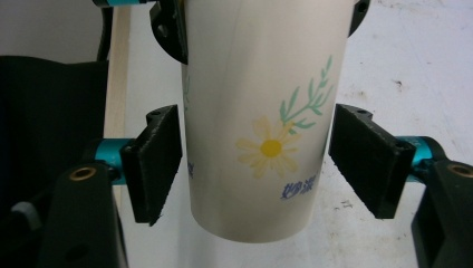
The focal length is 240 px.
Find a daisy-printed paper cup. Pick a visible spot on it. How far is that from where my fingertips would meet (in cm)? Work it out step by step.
Where the fingertips would meet: pixel (255, 147), depth: about 11.2 cm
Daisy-printed paper cup: pixel (267, 44), depth: about 5.4 cm
Forward = object depth - fingertip depth = 5.4 - 11.2 = -5.8 cm
Right of the fingertips: about -0.2 cm
Down from the fingertips: about -2.7 cm
Straight-line distance = sqrt(forward^2 + right^2 + down^2) = sqrt((-5.8)^2 + (-0.2)^2 + (-2.7)^2) = 6.4 cm
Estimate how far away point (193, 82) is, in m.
0.07
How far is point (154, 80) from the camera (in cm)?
19.6
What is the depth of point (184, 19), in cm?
7.3
